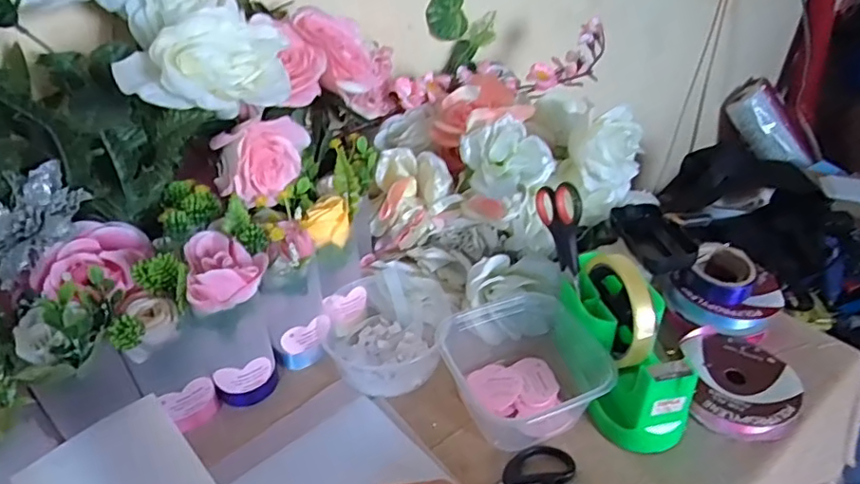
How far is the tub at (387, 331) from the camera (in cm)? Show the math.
Edge pixels: (387, 265), (387, 397)
Real size ~ 11.9 cm
Size in the image = 397 - 265 = 132 px
Focal length ~ 560 px
Depth = focal length * real size / size in the image = 560 * 11.9 / 132 = 50.5 cm
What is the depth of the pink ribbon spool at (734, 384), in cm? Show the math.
Edge pixels: (695, 390), (804, 389)
Real size ~ 9.0 cm
Size in the image = sqrt((804 - 695)**2 + (390 - 389)**2) = 109 px
Depth = focal length * real size / size in the image = 560 * 9.0 / 109 = 46.2 cm
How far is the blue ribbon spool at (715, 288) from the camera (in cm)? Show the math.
Edge pixels: (680, 269), (760, 332)
Real size ~ 9.4 cm
Size in the image = sqrt((760 - 680)**2 + (332 - 269)**2) = 102 px
Depth = focal length * real size / size in the image = 560 * 9.4 / 102 = 51.6 cm
